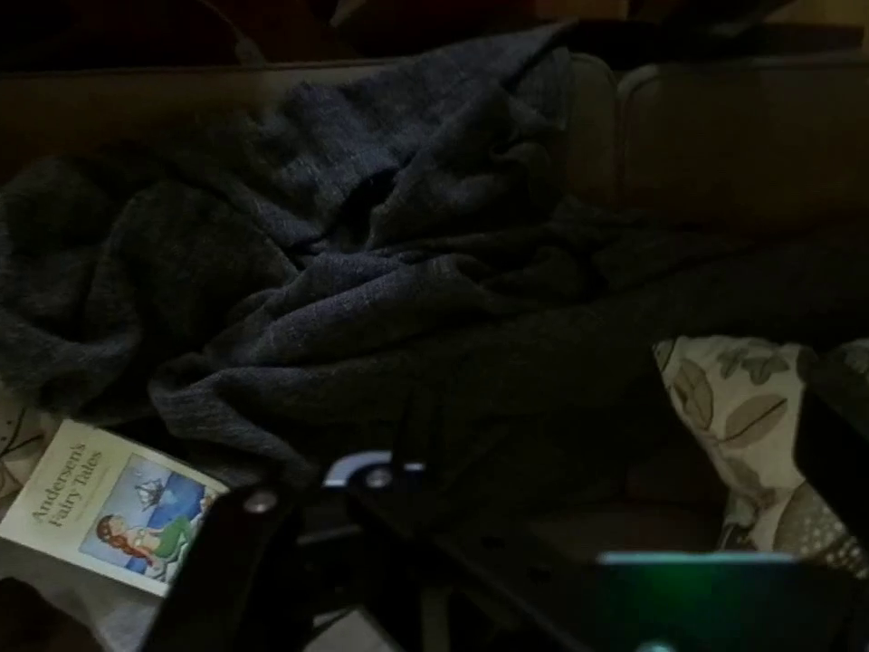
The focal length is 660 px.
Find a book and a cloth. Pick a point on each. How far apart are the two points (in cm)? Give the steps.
Book: pixel (114, 501), depth ≈ 66.1 cm
Cloth: pixel (307, 282), depth ≈ 67.8 cm
Offset in the image plane ≈ 28.8 cm
Depth offset = 67.8 - 66.1 = 1.7 cm
Straight-line distance = sqrt(offset in the image plane^2 + depth offset^2) = sqrt(28.8^2 + 1.7^2) = 28.9 cm
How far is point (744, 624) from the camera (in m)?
0.084
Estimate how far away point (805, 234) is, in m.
0.774
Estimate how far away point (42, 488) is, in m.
0.638
